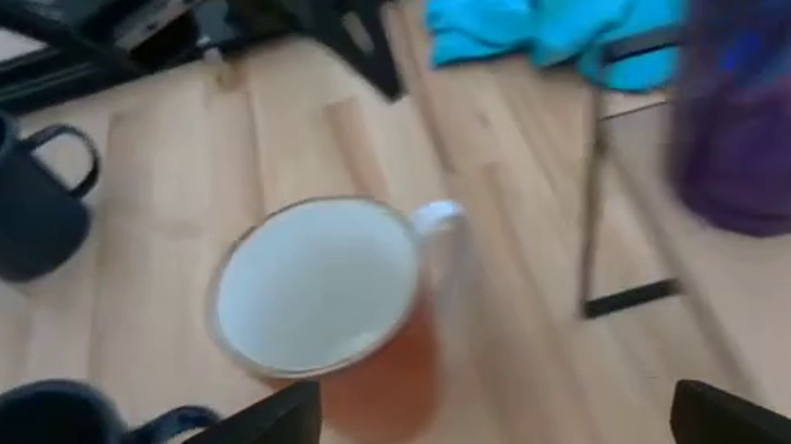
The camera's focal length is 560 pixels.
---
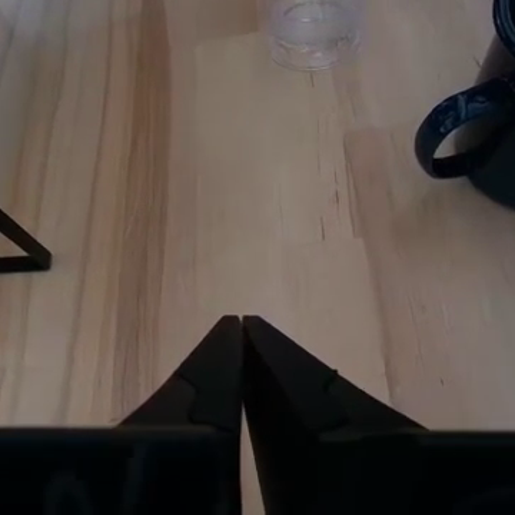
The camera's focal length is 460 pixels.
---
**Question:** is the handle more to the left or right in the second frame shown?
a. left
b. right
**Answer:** b. right

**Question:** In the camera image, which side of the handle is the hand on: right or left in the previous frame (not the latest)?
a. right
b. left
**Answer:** a. right

